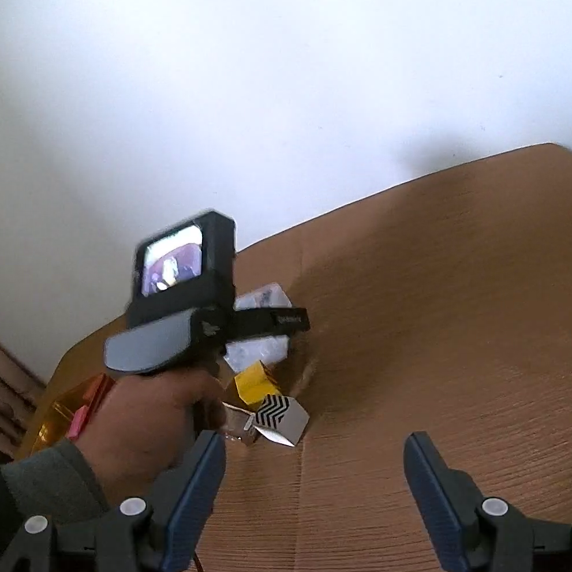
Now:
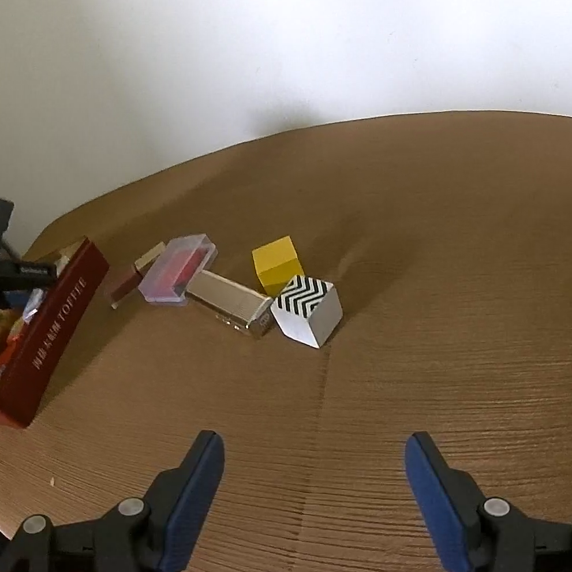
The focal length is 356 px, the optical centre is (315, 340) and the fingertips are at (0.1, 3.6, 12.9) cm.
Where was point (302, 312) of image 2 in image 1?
[273, 424]
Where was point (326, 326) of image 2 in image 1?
[296, 430]
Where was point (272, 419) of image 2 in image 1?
[265, 504]
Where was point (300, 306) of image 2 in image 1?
[271, 420]
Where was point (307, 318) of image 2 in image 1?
[277, 429]
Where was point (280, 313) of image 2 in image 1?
[259, 426]
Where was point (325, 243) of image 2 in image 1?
[292, 356]
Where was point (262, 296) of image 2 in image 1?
[249, 412]
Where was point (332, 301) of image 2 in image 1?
[296, 410]
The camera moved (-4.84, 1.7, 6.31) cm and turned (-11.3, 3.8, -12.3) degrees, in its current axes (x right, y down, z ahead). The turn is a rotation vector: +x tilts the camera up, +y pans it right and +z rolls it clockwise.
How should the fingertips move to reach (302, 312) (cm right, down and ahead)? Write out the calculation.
Same point in image 1: (273, 424)
Lens distortion: small
Corrected for the turn = (273, 424) rotated by (11.3, -3.8, 12.3) degrees = (241, 340)
Parallax in x = 241 − 302 = -61 px
Pixels from centre = 241 − 315 = -74 px
Depth = (focal length × move right − pixels from centre × move ahead) ÷ parallax = (356 × (-4.84) − (-74) × 6.31) ÷ (-61) = (-1723.04 − (-466.94)) ÷ (-61) = -1256.1 ÷ (-61) = 20.6 cm
Right of the camera = (x − centre x) × depth ÷ focal length = (302 − 315) × 20.6 ÷ 356 = -0.8 cm
Down from the camera = (y − centre y) × depth ÷ focal length = (312 − 340) × 20.6 ÷ 356 = -1.6 cm
From the fingertips = (right, down, depth) − fingertips = (-0.8, -1.6, 20.6) − (0.1, 3.6, 12.9) = (-0.9, -5.2, 7.7) cm
Between the fingers? no
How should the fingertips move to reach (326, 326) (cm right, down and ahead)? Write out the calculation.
Same point in image 1: (296, 430)
Lens distortion: small
Corrected for the turn = (296, 430) rotated by (11.3, -3.8, 12.3) degrees = (262, 350)
Parallax in x = 262 − 326 = -64 px
Pixels from centre = 262 − 315 = -53 px
Depth = (focal length × move right − pixels from centre × move ahead) ÷ parallax = (356 × (-4.84) − (-53) × 6.31) ÷ (-64) = (-1723.04 − (-334.43)) ÷ (-64) = -1388.61 ÷ (-64) = 21.7 cm
Right of the camera = (x − centre x) × depth ÷ focal length = (326 − 315) × 21.7 ÷ 356 = 0.7 cm
Down from the camera = (y − centre y) × depth ÷ focal length = (326 − 340) × 21.7 ÷ 356 = -0.9 cm
From the fingertips = (right, down, depth) − fingertips = (0.7, -0.9, 21.7) − (0.1, 3.6, 12.9) = (0.6, -4.5, 8.8) cm
Between the fingers? no
